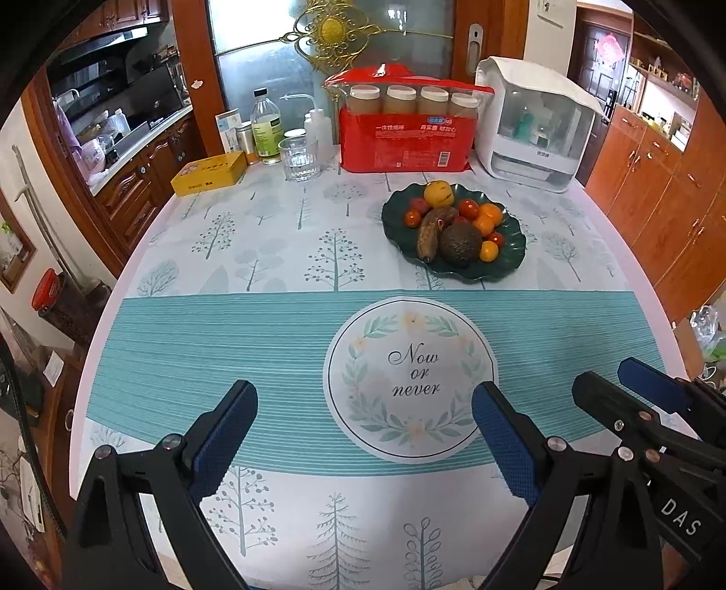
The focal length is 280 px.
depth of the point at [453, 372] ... 306 mm
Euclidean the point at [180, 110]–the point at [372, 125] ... 1996 mm
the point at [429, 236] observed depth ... 375 mm
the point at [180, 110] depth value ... 1359 mm
